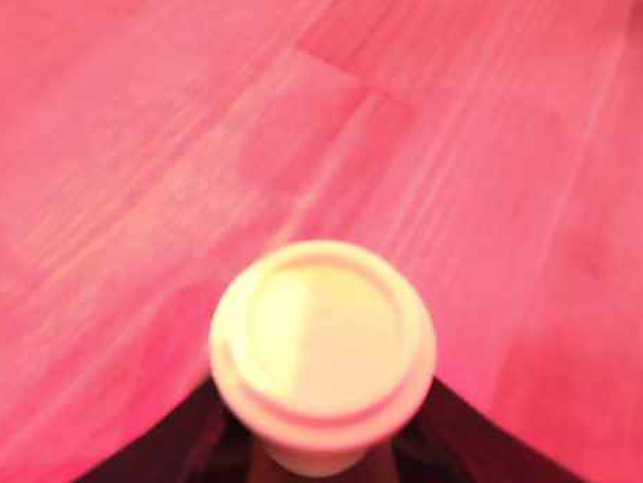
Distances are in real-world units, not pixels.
distance from the spot at pixel (x=514, y=406) to the spot at pixel (x=306, y=200) is roughly 2.7 inches
Straight-line distance, the spot at pixel (x=460, y=55) to the spot at pixel (x=628, y=61): 2.4 inches.
The scene depth at the spot at pixel (x=306, y=200) is 6.4 inches.
